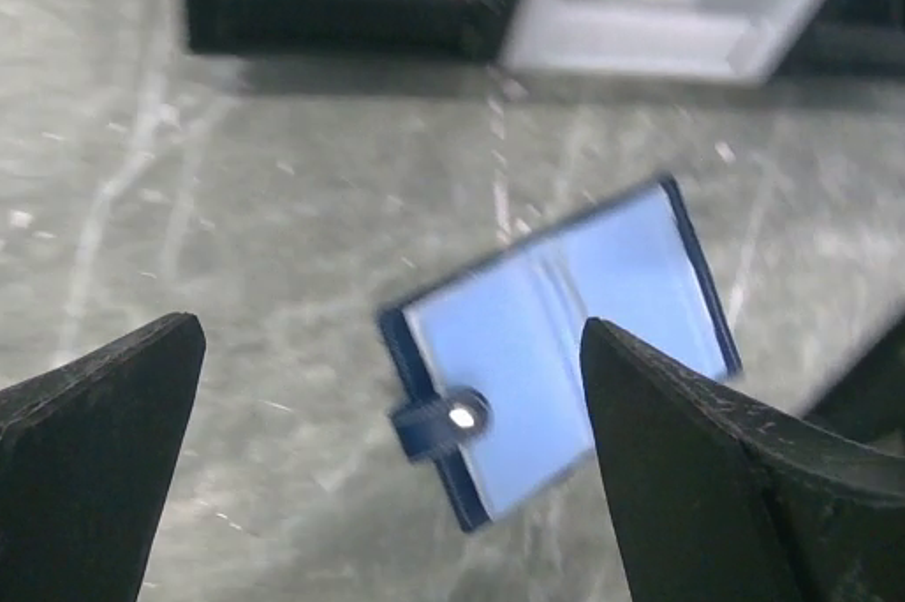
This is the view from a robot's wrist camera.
How much reach is still needed along the approach axis to get level with the card holder @ 483,345? Use inches.
Answer: Around 2.8 inches
My fingers vs the card holder @ 483,345: how far apart, left to right? Use inches.
Answer: Right by 1.0 inches
